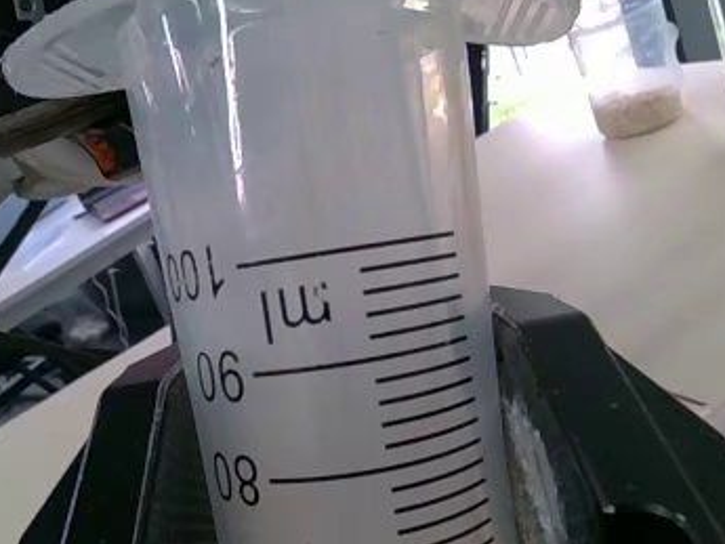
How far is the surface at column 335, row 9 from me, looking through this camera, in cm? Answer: Roughly 7.5 centimeters.
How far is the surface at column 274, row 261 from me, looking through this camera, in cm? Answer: Roughly 7.5 centimeters.
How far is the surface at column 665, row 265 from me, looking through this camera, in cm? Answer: Roughly 44.0 centimeters.
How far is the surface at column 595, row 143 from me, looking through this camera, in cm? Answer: Roughly 65.6 centimeters.
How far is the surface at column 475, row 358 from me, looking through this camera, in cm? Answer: Roughly 8.1 centimeters.
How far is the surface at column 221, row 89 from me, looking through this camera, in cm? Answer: Roughly 7.5 centimeters.
